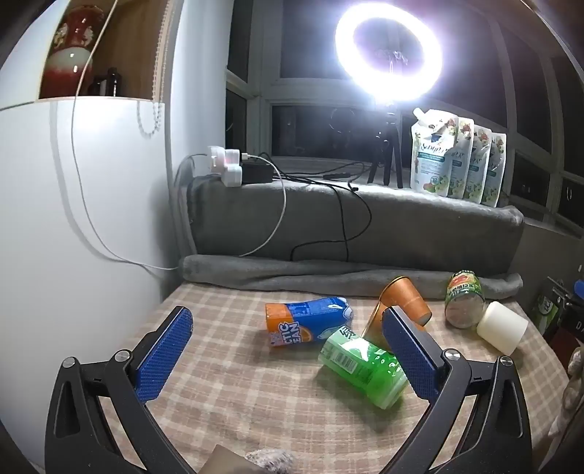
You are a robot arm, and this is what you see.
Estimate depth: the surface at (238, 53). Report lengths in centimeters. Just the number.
76.5
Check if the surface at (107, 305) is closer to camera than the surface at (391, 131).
yes
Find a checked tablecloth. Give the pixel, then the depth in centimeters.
(256, 401), 21.9 centimeters
